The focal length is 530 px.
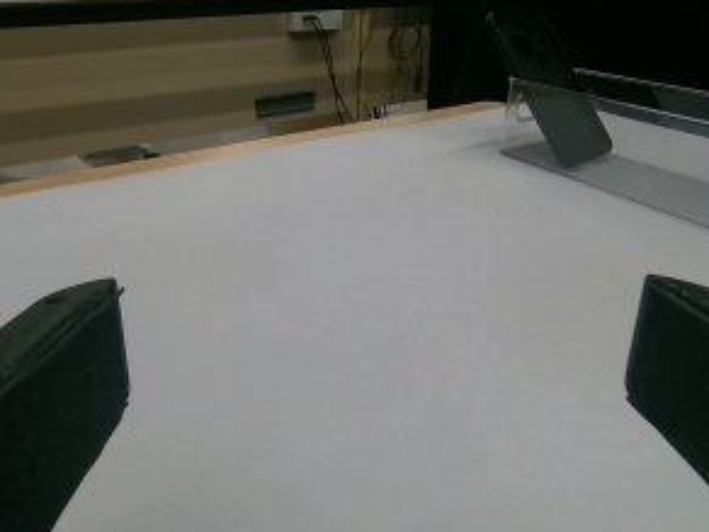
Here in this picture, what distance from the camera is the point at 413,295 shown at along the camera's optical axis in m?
0.309

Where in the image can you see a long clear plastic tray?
(681,185)

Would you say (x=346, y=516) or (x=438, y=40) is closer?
(x=346, y=516)

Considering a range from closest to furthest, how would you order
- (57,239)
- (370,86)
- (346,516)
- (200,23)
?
(346,516) < (57,239) < (200,23) < (370,86)

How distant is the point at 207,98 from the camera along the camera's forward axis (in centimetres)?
152.6

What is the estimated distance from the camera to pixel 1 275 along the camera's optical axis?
0.312 meters

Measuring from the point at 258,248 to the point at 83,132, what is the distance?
1269 millimetres

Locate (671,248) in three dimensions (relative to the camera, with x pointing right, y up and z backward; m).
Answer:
(0.214, 0.012, -0.369)

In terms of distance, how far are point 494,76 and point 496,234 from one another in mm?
1226

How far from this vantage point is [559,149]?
0.479 metres

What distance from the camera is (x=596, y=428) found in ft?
0.740

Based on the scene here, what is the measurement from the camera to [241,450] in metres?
0.207

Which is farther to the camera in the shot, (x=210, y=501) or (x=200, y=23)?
(x=200, y=23)

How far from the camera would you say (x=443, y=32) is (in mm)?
1534

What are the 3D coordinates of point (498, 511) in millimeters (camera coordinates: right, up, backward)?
(51, -87, -190)

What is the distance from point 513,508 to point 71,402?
0.551ft

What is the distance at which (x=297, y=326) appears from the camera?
0.916 feet

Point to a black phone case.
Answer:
[549, 88]

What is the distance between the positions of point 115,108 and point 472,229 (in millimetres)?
1308
